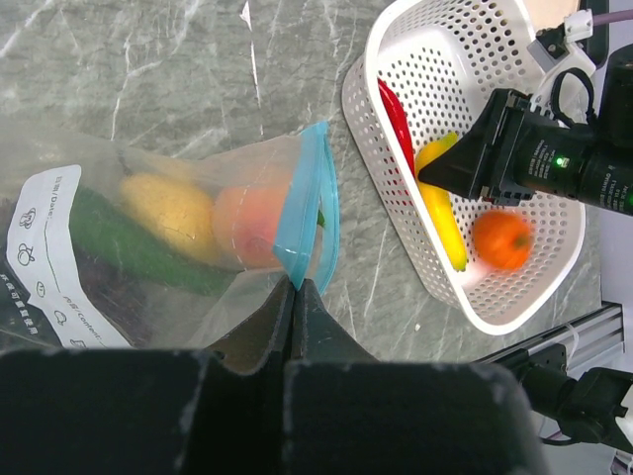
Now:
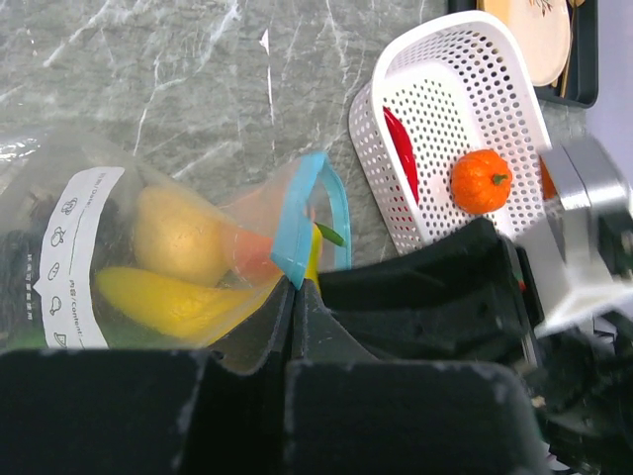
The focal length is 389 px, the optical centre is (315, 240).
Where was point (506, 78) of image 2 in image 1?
[511, 43]
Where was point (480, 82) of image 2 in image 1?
[482, 48]
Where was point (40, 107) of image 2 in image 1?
[1, 103]
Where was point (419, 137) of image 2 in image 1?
[418, 111]
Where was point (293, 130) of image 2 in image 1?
[282, 112]
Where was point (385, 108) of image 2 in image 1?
[380, 81]
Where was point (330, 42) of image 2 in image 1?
[318, 11]
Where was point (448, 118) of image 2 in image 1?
[448, 89]
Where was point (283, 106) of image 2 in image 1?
[270, 86]
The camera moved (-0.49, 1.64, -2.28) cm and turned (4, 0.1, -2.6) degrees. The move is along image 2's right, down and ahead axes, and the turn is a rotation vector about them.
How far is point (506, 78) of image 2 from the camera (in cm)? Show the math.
In image 1: (511, 43)
Lens distortion: small
Without the rotation = (511, 43) rotated by (-4, -0.1, 2.6) degrees = (512, 85)
Disparity in y = 85 − 78 = 7 px, too small to triangulate
Depth ≈ 47.0 cm
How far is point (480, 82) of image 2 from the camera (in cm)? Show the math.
In image 1: (482, 48)
Lens distortion: small
Without the rotation = (482, 48) rotated by (-4, -0.1, 2.6) degrees = (484, 88)
Disparity in y = 88 − 82 = 6 px, too small to triangulate
Depth ≈ 49.0 cm
